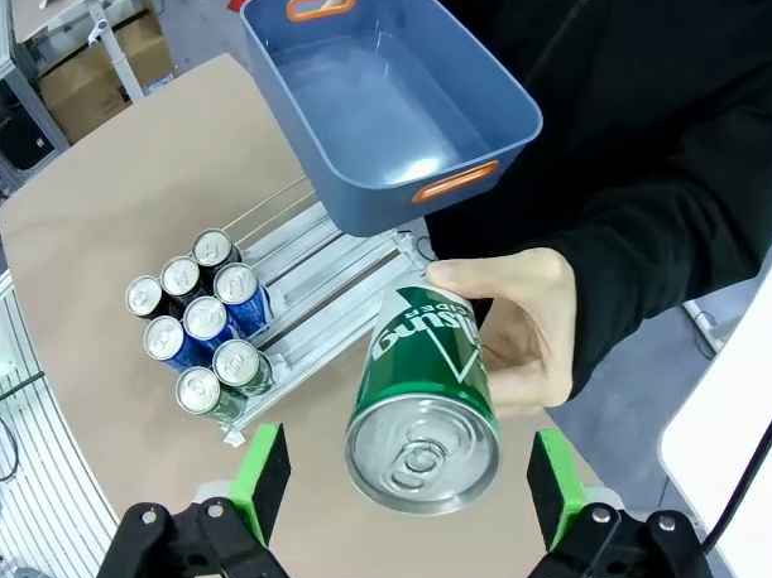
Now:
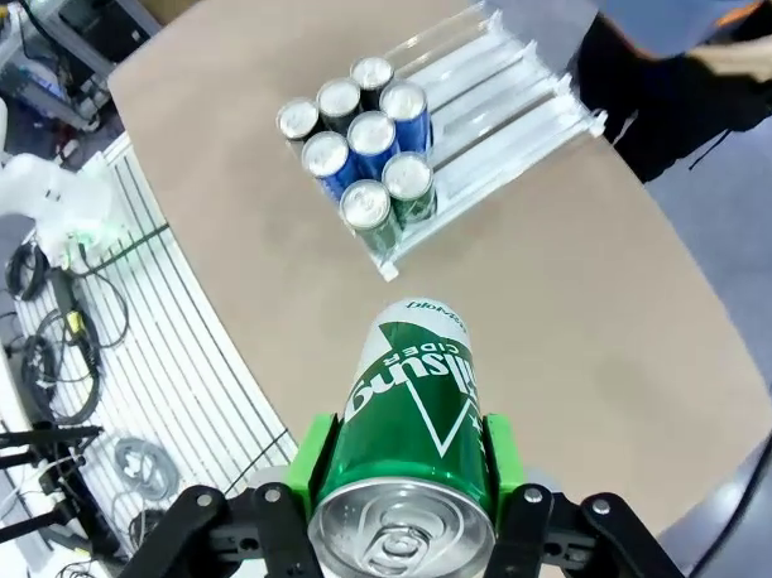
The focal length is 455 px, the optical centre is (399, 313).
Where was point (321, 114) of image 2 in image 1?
[164, 292]
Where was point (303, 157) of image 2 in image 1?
[145, 338]
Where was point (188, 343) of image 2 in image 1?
[71, 485]
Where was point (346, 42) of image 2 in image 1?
[205, 199]
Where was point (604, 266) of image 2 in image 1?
hidden
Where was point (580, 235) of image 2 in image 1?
hidden
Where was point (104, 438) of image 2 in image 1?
[4, 565]
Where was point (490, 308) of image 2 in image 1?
[333, 471]
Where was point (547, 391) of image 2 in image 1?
[394, 545]
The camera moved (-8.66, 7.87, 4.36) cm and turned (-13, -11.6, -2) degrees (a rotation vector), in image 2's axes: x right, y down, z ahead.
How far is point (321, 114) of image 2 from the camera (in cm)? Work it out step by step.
Match in image 1: (164, 292)
Lens distortion: too large to triangulate
Estimated depth ≈ 49.3 cm
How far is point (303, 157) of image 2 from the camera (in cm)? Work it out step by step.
Match in image 1: (145, 338)
Lens distortion: too large to triangulate
Estimated depth ≈ 46.4 cm
